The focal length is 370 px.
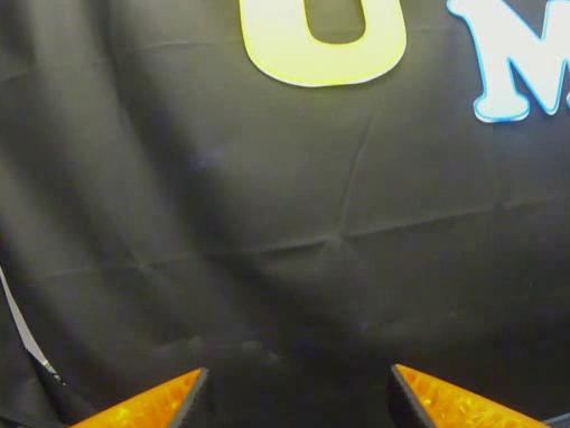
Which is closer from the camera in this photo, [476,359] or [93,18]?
[93,18]

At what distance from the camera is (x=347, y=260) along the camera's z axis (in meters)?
0.583

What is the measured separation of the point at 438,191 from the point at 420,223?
0.070 meters

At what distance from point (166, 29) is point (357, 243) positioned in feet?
1.687

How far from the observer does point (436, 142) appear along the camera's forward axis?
568 millimetres

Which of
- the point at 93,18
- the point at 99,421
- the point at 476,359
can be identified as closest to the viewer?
the point at 99,421

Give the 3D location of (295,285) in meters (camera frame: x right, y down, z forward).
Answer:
(0.016, 0.131, 0.581)

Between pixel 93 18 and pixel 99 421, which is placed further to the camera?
pixel 93 18

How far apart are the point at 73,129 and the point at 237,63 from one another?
286 mm

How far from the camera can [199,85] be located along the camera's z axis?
0.531m

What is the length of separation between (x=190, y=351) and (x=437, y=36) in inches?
30.20

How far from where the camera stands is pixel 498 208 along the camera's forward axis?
579mm

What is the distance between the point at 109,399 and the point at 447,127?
2.768ft

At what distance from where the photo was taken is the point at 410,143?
0.568 metres

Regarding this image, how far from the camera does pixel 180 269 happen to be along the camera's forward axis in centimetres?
56.0

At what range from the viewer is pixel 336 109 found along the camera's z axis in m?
0.558

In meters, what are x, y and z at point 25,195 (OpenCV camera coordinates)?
(-0.412, -0.036, 0.475)

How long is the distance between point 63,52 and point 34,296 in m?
0.463

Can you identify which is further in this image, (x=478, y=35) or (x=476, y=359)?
(x=476, y=359)

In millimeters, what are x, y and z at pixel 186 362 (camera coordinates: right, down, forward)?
(-175, 295, 577)

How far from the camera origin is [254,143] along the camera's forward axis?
55.2 centimetres

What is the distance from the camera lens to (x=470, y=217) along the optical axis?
0.583 meters

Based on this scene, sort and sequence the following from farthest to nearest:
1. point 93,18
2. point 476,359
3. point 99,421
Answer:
point 476,359 → point 93,18 → point 99,421
